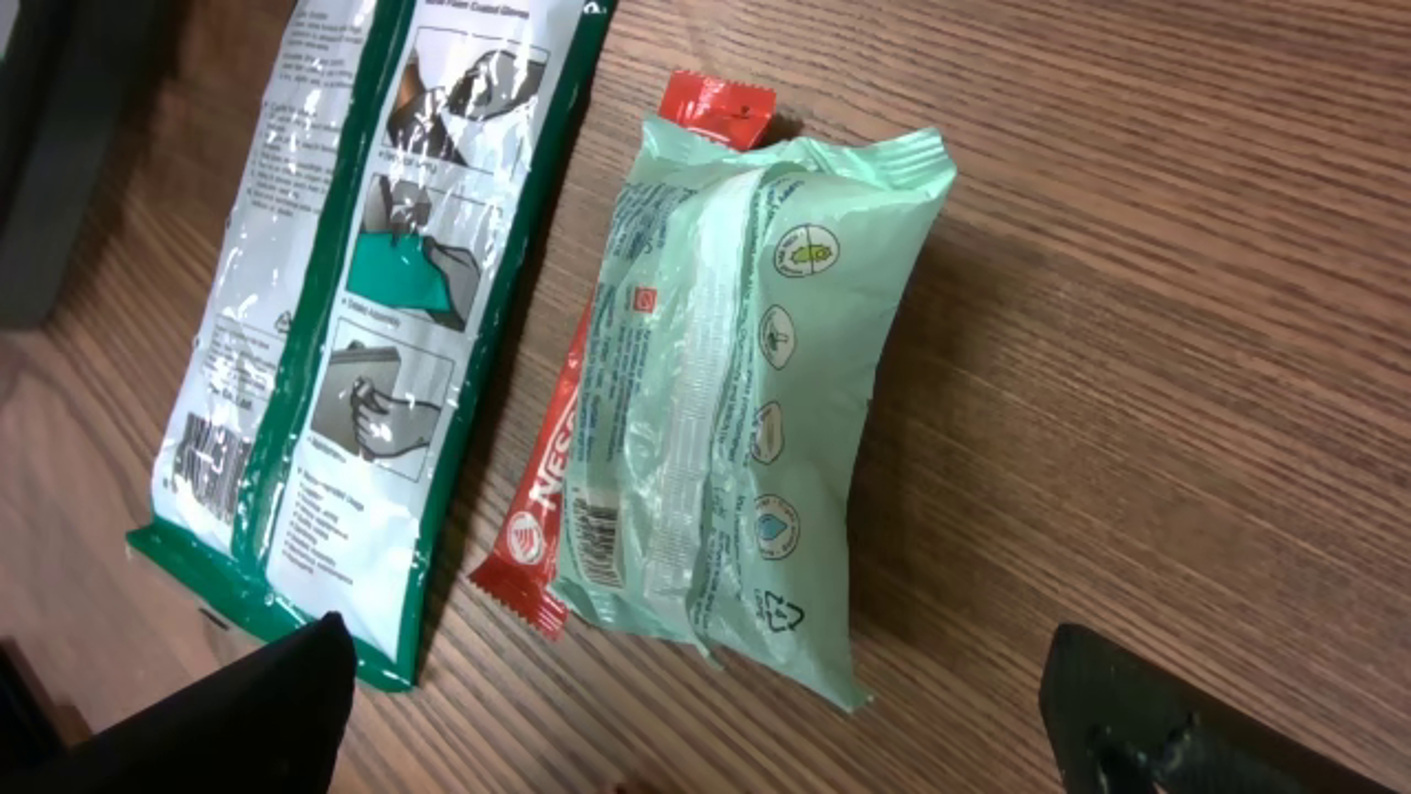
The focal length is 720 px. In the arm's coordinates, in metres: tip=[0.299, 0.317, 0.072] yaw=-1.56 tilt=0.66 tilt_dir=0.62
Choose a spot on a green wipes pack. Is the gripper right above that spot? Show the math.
Green wipes pack: at (766, 239)
Spot straight below the gripper: (798, 598)
Offset right in the image ≈ -0.003 m
Offset up in the image ≈ 0.067 m
Image right, in the arm's axes = (cos(yaw), sin(yaw)) = (cos(-1.56), sin(-1.56)) = (0.011, -1.000)
Image up, in the arm's axes = (-sin(yaw), cos(yaw)) = (1.000, 0.011)
Move = offset right * image right + offset up * image up = -0.003 * (0.011, -1.000) + 0.067 * (1.000, 0.011) = (0.067, 0.004) m
New position = tip + move = (0.299, 0.317) + (0.067, 0.004) = (0.366, 0.321) m
Distance to move = sqrt(0.067^2 + 0.004^2) = 0.067 m
Lined up (within 0.02 m)? 0.067 >= 0.02, so no
